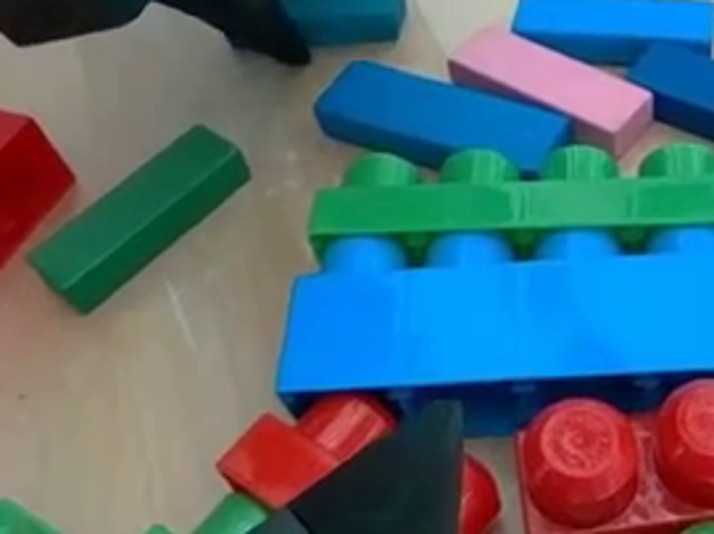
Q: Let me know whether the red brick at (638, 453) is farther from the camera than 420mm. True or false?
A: False
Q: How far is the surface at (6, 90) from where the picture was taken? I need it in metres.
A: 0.392m
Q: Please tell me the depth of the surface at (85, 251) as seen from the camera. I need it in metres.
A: 0.298m
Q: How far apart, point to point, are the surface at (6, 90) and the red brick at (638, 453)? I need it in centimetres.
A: 30.9cm
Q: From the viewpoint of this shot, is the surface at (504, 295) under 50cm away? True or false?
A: True
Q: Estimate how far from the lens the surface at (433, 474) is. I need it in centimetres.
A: 8.6cm
